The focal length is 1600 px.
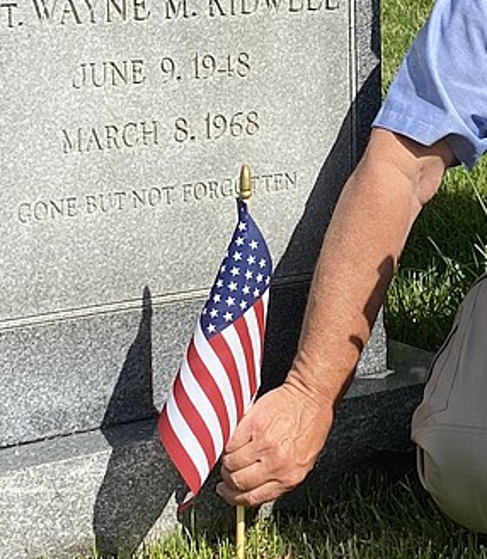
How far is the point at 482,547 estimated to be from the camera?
3.22 m

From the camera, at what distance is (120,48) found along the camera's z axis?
3.39 m

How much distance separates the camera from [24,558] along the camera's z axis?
3.32 metres

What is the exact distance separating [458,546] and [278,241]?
0.83 meters

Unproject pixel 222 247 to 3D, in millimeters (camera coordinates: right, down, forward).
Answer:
(-48, -72, 3646)

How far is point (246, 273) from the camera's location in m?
3.31

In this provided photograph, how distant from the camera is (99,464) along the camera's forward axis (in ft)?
11.1

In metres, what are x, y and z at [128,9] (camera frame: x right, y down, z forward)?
(-0.24, -0.57, 3.38)

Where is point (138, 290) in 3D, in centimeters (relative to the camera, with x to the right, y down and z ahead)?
(-23, 2, 356)

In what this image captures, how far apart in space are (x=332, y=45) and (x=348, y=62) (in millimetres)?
60

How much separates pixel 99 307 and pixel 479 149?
915mm

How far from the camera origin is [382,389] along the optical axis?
3.73 meters

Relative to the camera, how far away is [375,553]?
3297 mm

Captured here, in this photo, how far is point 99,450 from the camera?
11.1 ft

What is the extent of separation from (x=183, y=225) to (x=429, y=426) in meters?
0.79

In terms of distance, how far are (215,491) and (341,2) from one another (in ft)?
3.74

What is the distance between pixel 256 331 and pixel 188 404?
23 cm

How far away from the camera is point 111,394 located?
11.7 ft
